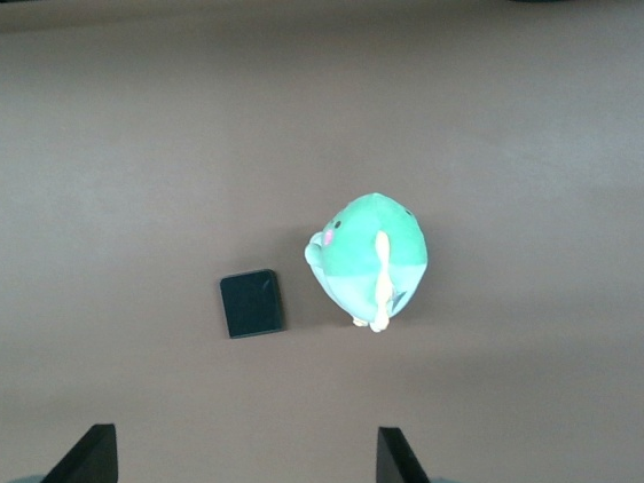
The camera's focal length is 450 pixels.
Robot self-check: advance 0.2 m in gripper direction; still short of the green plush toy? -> yes
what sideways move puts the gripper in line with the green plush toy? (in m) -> 0.093 m to the right
